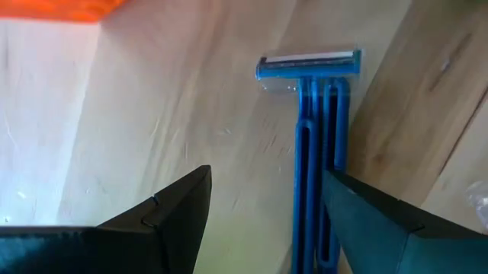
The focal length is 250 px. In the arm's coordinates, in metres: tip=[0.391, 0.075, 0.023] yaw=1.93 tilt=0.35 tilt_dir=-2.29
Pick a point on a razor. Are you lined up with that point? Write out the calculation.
Razor: pixel (316, 152)
Spot straight below the gripper: (270, 177)
Error right in the picture: about 0.020 m
Error up in the picture: about 0.014 m
Picture right, in the arm's axes = (cos(yaw), sin(yaw)) = (cos(1.93), sin(1.93)) = (-0.352, 0.936)
Picture up, in the arm's axes = (-sin(yaw), cos(yaw)) = (-0.936, -0.352)
Move = error right * picture right + error up * picture up = 0.020 * (-0.352, 0.936) + 0.014 * (-0.936, -0.352) = (-0.020, 0.014) m
Target = tip + move = (0.391, 0.075) + (-0.020, 0.014) = (0.371, 0.089) m
Length of the move = sqrt((-0.020)^2 + 0.014^2) = 0.024 m
Lined up (within 0.02 m)? 0.024 >= 0.02, so no
